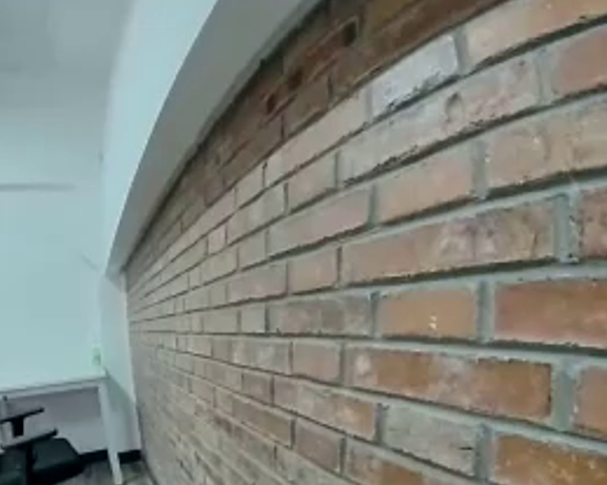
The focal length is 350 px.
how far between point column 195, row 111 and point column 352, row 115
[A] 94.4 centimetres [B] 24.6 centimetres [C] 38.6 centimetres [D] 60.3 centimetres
C
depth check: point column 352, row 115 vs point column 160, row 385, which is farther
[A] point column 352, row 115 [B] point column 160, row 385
B
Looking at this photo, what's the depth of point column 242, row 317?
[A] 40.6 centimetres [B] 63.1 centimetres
B
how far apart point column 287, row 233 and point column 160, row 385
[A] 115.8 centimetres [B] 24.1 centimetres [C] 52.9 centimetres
A
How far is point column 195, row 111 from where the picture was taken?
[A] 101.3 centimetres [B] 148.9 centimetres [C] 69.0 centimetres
C
